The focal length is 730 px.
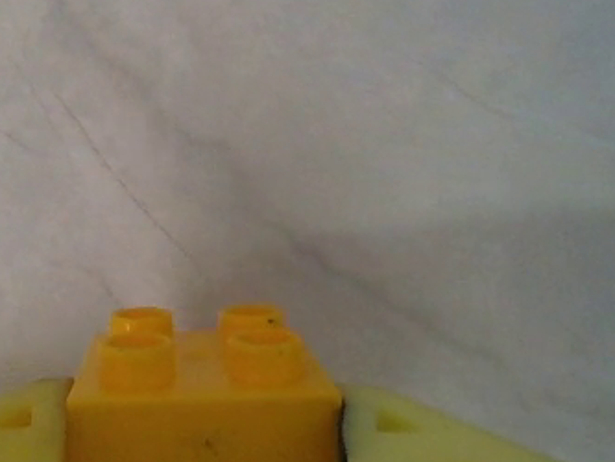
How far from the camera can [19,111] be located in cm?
12.4

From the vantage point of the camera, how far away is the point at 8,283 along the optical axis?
12.8 centimetres

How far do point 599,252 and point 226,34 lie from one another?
0.074m

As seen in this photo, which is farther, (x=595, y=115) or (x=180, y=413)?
(x=595, y=115)

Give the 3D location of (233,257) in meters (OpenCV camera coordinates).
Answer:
(-0.013, 0.005, 0.130)

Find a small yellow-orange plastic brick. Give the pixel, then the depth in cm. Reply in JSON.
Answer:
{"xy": [202, 448], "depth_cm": 8.1}

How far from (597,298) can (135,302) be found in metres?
0.080

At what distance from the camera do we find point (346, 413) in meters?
0.085

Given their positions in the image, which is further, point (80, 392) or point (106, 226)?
point (106, 226)

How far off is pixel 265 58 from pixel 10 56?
0.151 feet

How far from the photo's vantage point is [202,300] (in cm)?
13.1

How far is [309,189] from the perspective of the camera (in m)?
0.129

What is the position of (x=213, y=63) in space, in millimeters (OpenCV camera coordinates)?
(-17, -30, 125)

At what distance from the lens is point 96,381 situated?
0.085 meters

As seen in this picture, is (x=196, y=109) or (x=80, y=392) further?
(x=196, y=109)

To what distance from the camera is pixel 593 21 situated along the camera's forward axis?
0.423 feet

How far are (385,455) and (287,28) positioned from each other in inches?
3.01

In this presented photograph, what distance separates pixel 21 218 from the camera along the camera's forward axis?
0.127 m
